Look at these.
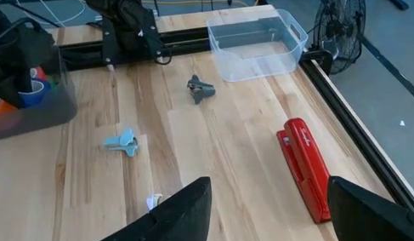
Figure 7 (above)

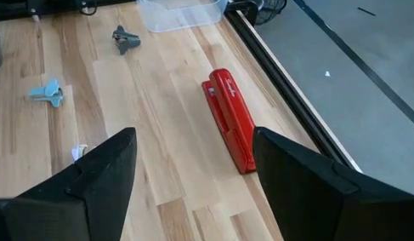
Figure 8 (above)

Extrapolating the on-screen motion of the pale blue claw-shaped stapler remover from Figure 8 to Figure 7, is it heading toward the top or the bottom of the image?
The bottom.
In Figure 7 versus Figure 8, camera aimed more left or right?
Left.
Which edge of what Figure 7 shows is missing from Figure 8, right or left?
Left.
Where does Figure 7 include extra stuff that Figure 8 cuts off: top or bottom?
Top.
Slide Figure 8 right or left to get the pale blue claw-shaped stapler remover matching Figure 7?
Right.
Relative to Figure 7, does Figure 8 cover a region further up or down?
Down.
